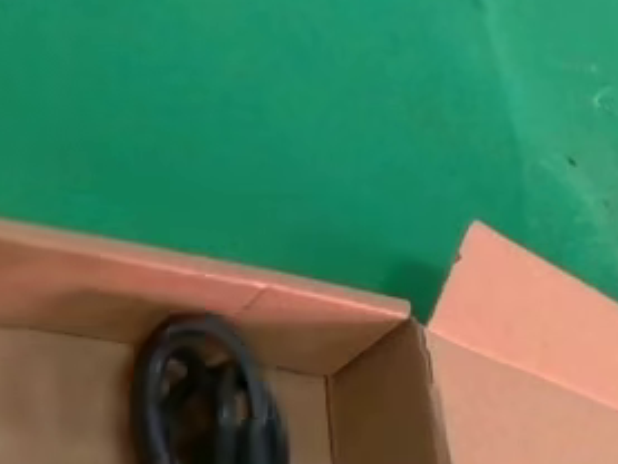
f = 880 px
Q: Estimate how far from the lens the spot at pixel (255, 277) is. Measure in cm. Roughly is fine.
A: Roughly 26 centimetres from the viewpoint.
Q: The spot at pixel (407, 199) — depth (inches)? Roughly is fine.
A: I'd say 15 inches.
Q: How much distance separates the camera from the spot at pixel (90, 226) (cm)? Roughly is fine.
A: Roughly 29 centimetres from the viewpoint.
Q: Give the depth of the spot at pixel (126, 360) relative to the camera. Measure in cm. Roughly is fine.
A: I'd estimate 27 centimetres.
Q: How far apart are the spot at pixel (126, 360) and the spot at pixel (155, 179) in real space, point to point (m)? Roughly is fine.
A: 0.07 metres
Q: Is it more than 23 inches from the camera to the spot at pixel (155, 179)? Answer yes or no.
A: no
